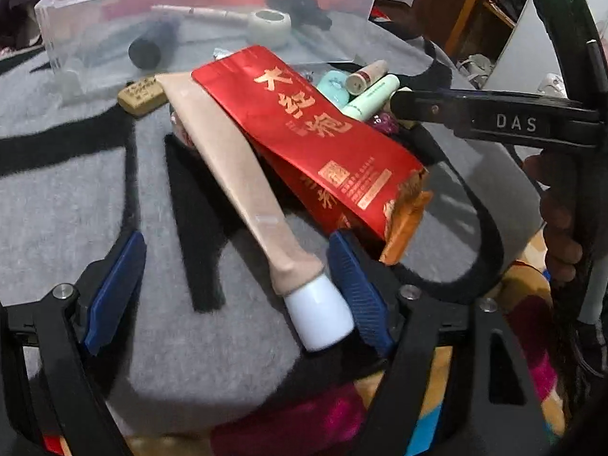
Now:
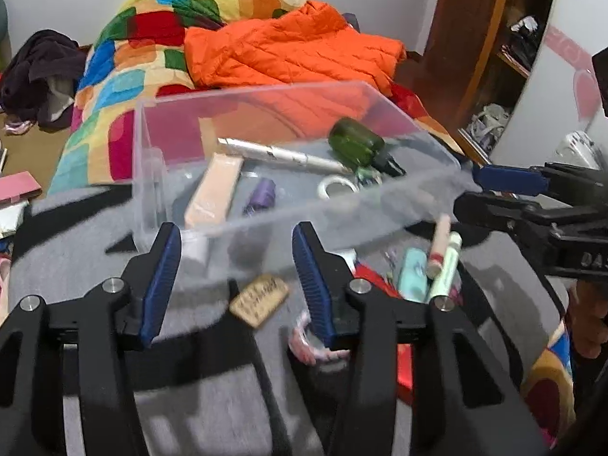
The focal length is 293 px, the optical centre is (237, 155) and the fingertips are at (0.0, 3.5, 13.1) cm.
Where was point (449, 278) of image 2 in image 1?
[375, 96]
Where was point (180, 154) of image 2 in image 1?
[104, 13]
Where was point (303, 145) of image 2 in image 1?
[236, 9]
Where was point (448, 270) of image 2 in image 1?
[375, 90]
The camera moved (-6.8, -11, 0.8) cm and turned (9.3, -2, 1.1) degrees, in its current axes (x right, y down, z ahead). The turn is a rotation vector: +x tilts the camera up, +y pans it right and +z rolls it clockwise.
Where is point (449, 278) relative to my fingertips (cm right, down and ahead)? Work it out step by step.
Same point in image 1: (375, 96)
Lens distortion: too large to triangulate
Depth by eye ≈ 17.2 cm
Right of the camera ≈ 16.8 cm
Down from the camera ≈ 9.7 cm
From the fingertips = (right, down, depth) − fingertips = (16.8, 9.7, 17.2) − (0.0, 3.5, 13.1) = (16.8, 6.2, 4.1) cm
If I closed now, would that point be between the fingertips? no
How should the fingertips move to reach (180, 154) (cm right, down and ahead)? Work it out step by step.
Same point in image 1: (104, 13)
Lens distortion: too large to triangulate
Depth by eye ≈ 30.5 cm
Right of the camera = (x − centre x) × depth / focal length = (180 − 237) × 30.5 / 293 = -5.9 cm
Down from the camera = (y − centre y) × depth / focal length = (154 − 155) × 30.5 / 293 = -0.1 cm
From the fingertips = (right, down, depth) − fingertips = (-5.9, -0.1, 30.5) − (0.0, 3.5, 13.1) = (-5.9, -3.6, 17.4) cm
If I closed now, would that point be between the fingertips? no
